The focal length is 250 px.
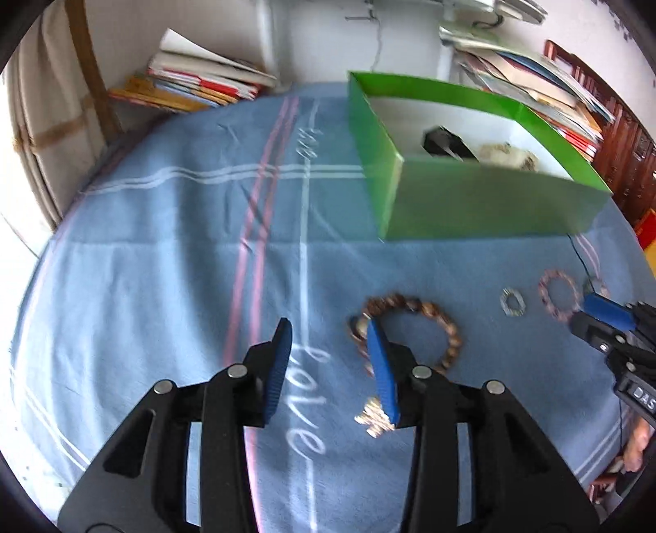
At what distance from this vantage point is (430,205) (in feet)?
0.489

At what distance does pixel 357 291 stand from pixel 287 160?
16.2 cm

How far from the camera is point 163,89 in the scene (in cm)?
29.8

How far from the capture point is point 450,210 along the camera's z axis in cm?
15.3

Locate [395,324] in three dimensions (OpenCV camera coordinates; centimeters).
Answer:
(4.1, 3.9, 14.7)

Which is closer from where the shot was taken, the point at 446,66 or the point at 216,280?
the point at 216,280

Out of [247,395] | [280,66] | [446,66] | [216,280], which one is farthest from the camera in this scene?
[280,66]

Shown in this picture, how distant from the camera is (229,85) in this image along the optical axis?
324 millimetres

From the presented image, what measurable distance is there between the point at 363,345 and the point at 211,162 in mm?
251

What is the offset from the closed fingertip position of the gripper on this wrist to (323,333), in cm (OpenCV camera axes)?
(-0.2, 0.8, 1.4)

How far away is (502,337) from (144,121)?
62.4cm

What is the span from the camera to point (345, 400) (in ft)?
0.399

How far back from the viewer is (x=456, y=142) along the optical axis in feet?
0.756

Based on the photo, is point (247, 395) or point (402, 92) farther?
point (402, 92)

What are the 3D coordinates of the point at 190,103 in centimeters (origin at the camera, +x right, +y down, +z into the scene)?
(-24.3, -27.7, 33.2)

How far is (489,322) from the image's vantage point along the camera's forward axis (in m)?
0.143

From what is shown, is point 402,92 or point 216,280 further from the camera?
point 402,92

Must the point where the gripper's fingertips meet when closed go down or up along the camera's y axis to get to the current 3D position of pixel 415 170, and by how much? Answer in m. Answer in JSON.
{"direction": "up", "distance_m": 0.084}

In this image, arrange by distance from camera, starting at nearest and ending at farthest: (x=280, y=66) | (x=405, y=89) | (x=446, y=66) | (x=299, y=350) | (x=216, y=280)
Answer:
(x=299, y=350), (x=216, y=280), (x=405, y=89), (x=446, y=66), (x=280, y=66)

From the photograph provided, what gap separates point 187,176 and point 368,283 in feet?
0.724

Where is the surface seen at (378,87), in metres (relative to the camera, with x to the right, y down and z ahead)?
(0.061, -0.208, 0.247)

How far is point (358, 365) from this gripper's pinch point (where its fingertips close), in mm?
30

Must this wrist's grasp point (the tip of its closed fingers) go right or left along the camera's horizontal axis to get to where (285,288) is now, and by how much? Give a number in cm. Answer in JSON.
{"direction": "left", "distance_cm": 2.7}

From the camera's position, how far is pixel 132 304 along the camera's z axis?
15.3cm

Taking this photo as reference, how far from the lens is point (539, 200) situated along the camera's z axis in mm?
142

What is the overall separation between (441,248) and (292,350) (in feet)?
0.423

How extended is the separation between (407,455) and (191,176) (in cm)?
30.7
